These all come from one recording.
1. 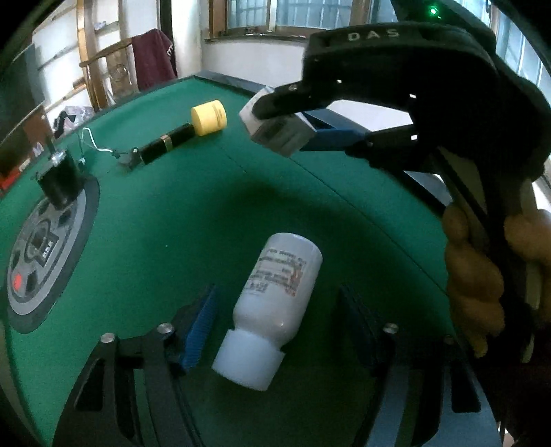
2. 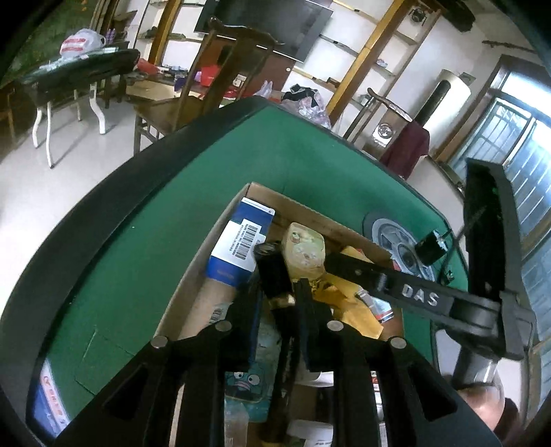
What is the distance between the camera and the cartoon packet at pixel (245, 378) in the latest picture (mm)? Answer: 98 mm
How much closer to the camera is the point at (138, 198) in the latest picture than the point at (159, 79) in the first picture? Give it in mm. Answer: 552 mm
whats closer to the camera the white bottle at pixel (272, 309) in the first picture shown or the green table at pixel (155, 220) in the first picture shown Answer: the white bottle
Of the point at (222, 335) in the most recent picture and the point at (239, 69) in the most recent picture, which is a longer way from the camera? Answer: the point at (239, 69) in the most recent picture
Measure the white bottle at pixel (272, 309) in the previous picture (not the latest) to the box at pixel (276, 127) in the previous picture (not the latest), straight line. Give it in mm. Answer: 123 mm
